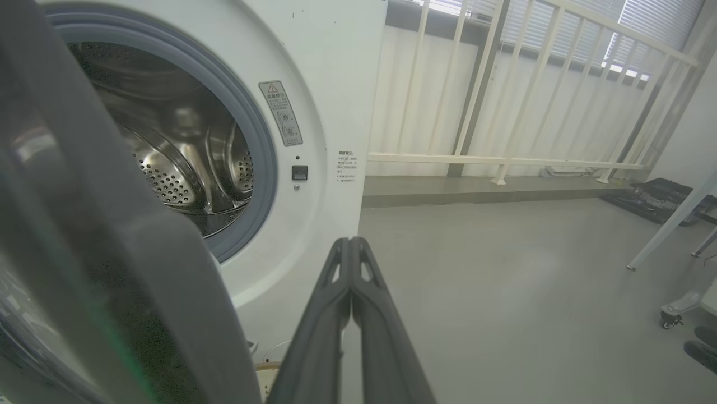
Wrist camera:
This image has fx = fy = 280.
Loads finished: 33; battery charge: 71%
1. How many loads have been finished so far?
33 loads have been finished.
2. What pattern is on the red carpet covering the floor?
There is no red carpet; the floor is plain, smooth and grey.
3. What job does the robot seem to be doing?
Loading or unloading a washing machine
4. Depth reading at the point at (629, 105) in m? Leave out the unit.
1.53
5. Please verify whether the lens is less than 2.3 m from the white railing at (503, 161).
yep
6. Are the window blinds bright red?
No, they are pale.
